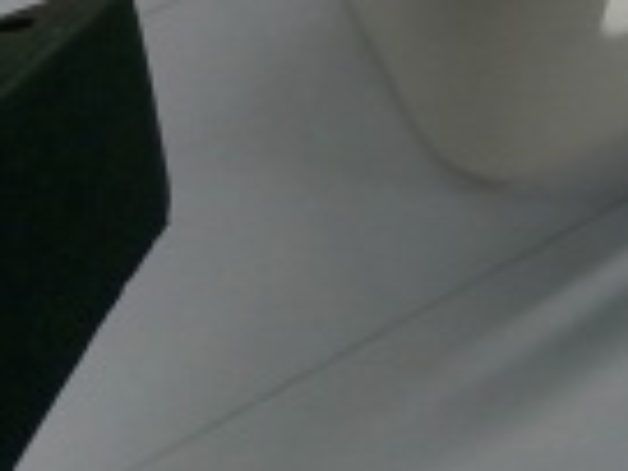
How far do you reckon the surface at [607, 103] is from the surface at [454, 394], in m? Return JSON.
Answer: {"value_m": 0.061}
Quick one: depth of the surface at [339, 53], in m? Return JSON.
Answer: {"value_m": 0.226}
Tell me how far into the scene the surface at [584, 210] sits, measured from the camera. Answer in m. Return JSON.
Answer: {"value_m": 0.201}
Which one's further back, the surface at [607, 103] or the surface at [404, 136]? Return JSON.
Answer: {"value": "surface at [404, 136]"}
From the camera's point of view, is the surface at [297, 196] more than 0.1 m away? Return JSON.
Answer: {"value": true}
